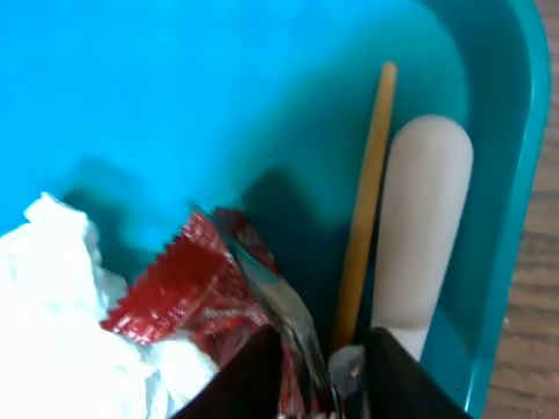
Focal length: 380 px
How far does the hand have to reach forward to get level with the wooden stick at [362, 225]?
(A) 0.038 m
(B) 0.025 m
(B)
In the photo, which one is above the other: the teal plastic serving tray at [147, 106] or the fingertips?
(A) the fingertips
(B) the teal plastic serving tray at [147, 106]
(B)
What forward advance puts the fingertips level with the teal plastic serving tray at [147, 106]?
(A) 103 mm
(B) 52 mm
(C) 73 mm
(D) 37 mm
(B)
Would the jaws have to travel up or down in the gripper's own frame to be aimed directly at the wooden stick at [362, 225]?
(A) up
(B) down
(A)
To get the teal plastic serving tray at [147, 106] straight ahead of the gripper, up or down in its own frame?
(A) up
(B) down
(A)
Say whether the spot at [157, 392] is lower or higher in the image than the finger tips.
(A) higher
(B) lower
(B)
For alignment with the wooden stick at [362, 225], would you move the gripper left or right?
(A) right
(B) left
(A)
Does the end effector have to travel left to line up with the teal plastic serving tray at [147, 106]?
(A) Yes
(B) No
(A)
